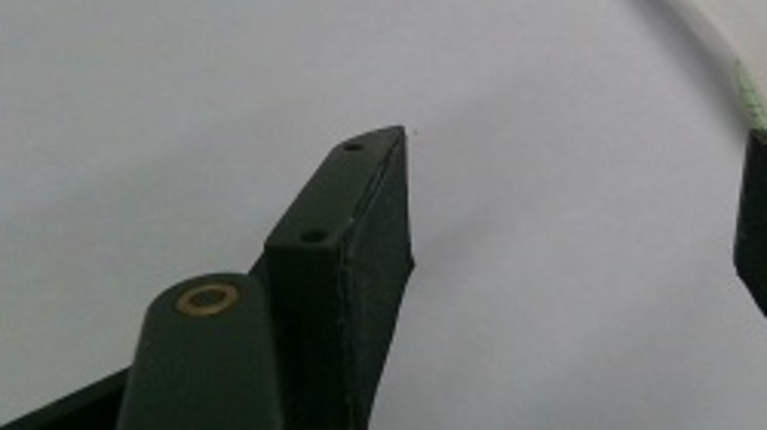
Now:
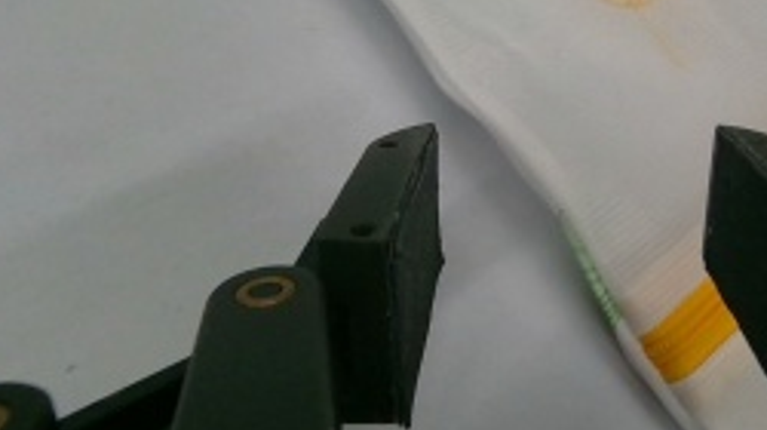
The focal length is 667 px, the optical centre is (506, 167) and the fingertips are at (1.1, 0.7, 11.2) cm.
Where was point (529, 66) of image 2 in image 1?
out of view
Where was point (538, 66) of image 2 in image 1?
out of view
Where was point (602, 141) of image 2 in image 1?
[756, 23]
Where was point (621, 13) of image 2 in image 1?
out of view
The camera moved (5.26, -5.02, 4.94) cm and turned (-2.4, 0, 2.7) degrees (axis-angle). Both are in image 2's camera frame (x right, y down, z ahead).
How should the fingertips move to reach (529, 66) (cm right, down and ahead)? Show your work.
Match in image 1: out of view, so can't triangulate
Depth by eye ≈ 15.4 cm
Right of the camera = (x - centre x) · depth / focal length = (529 - 506) · 15.4 / 667 = 0.5 cm
Down from the camera = (y - centre y) · depth / focal length = (66 - 167) · 15.4 / 667 = -2.3 cm
From the fingertips = (right, down, depth) - fingertips = (0.5, -2.3, 15.4) - (1.1, 0.7, 11.2) = (-0.6, -3.0, 4.2) cm
Is that point where the fingertips would close? no
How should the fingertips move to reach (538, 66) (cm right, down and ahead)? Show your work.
Match in image 1: out of view, so can't triangulate
Depth by eye ≈ 15.5 cm
Right of the camera = (x - centre x) · depth / focal length = (538 - 506) · 15.5 / 667 = 0.7 cm
Down from the camera = (y - centre y) · depth / focal length = (66 - 167) · 15.5 / 667 = -2.3 cm
From the fingertips = (right, down, depth) - fingertips = (0.7, -2.3, 15.5) - (1.1, 0.7, 11.2) = (-0.4, -3.0, 4.3) cm
Is that point where the fingertips would close? no
